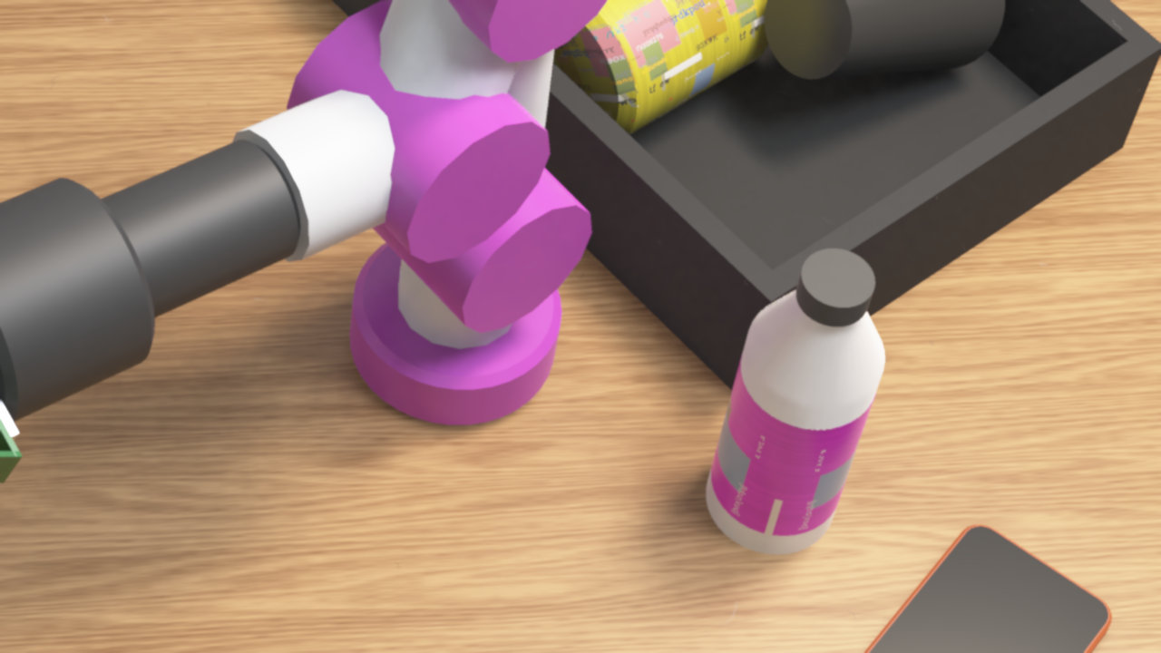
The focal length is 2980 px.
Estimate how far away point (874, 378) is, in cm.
122.3
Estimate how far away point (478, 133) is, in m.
1.123
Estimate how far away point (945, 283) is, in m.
1.407
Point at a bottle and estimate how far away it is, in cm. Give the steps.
Pixel: (797, 408)
Edge pixels: (735, 379), (865, 422)
Span in the image = √((865 - 735)² + (422 - 379)²) = 137 px
Real span ≈ 5.7 cm
Distance = focal length · real span / span in the image = 2980 · 5.7 / 137 = 124.0 cm
